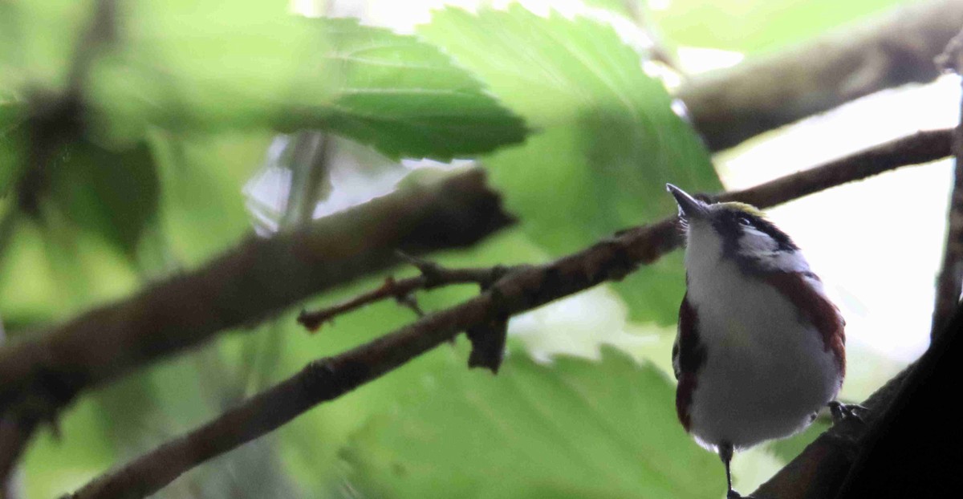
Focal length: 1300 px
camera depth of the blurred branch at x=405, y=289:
12 in
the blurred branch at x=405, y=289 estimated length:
2 in
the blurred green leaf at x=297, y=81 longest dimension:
4 in
